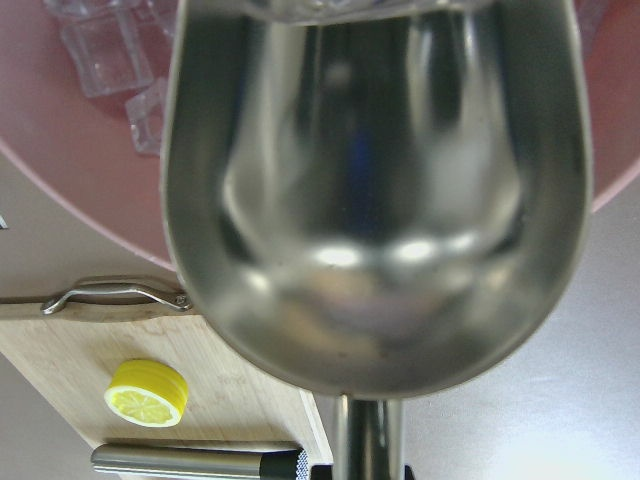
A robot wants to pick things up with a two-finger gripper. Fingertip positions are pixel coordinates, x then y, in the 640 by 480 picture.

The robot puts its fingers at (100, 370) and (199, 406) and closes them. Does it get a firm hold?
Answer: Yes

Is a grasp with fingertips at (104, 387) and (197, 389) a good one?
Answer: Yes

